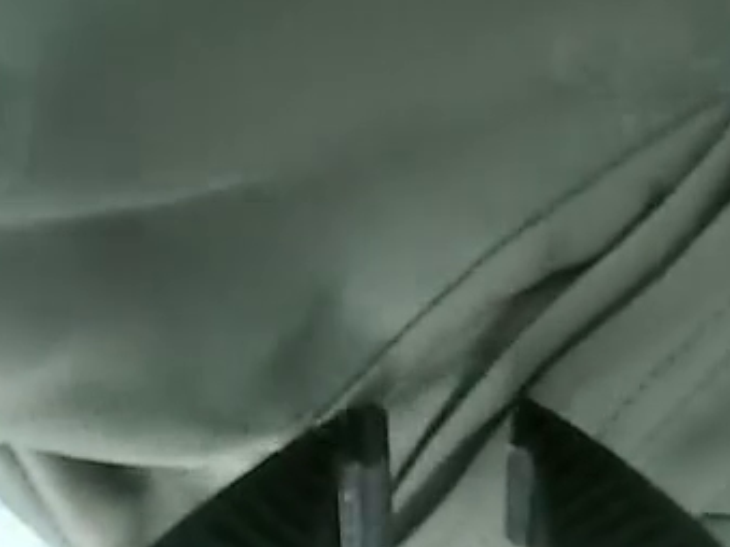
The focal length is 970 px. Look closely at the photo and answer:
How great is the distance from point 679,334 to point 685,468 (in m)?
0.02

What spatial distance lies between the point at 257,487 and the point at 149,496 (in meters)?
0.03

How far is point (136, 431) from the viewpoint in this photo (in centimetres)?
13.1

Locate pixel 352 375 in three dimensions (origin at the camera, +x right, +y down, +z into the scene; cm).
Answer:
(-0.2, 1.4, 13.3)

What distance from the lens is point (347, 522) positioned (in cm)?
12.0

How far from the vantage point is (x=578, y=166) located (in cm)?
12.1

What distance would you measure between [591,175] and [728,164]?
1.7cm

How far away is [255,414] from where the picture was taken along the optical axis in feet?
0.44

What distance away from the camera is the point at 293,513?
0.361 feet

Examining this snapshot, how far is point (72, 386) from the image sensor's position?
12.9 centimetres

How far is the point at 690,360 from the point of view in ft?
0.41

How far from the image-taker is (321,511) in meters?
0.11

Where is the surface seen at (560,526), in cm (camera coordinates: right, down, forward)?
(2.1, 2.7, 10.3)
